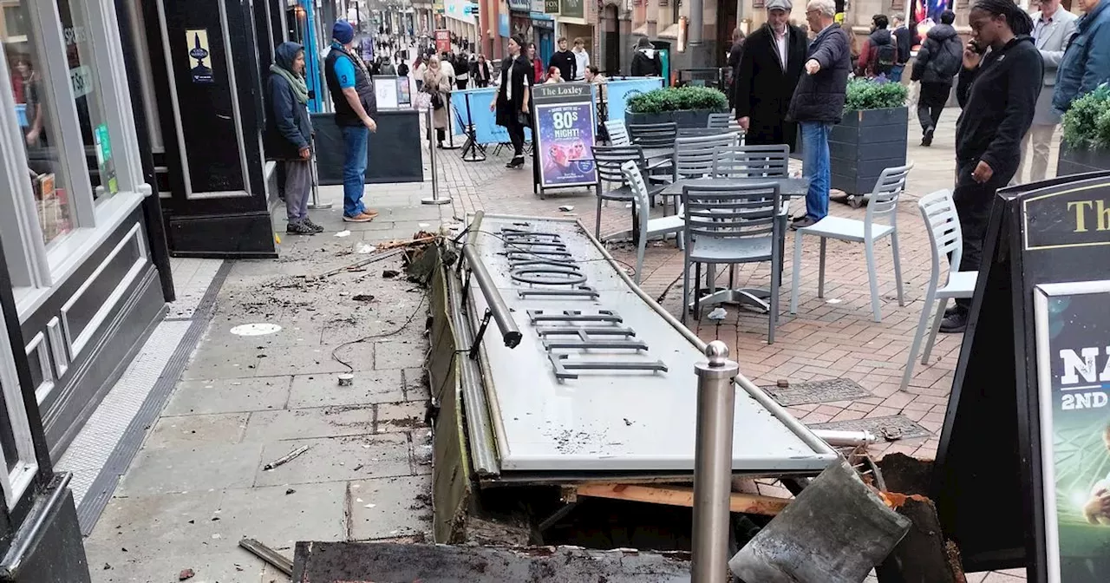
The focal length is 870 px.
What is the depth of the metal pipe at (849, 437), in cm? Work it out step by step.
Endpoints: (816, 436), (877, 438)
Real span ~ 22.8 cm
Span in the image = sqrt((877 - 816)**2 + (438 - 436)**2) = 61 px
Distance from the camera = focal length * real span / span in the image = 870 * 22.8 / 61 = 325.2 cm
